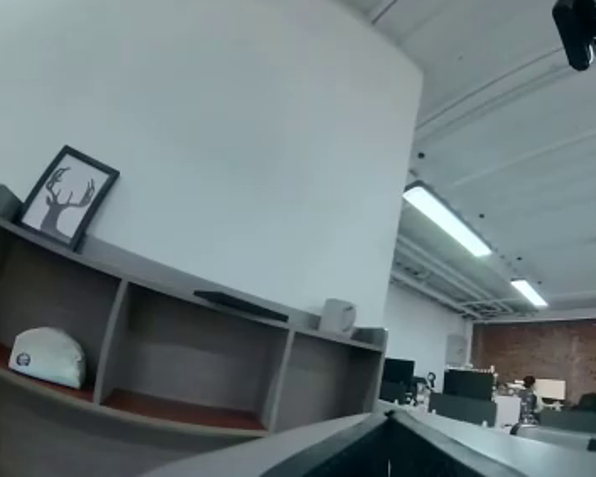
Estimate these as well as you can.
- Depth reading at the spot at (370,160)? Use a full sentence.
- The estimated depth of the spot at (370,160) from the camera is 37.1 inches.
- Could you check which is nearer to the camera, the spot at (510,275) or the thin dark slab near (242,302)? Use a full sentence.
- Comparing the spot at (510,275) with the thin dark slab near (242,302), the nearer to the camera is the thin dark slab near (242,302).
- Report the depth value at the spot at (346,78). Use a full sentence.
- The range from the camera to the spot at (346,78) is 40.2 inches.
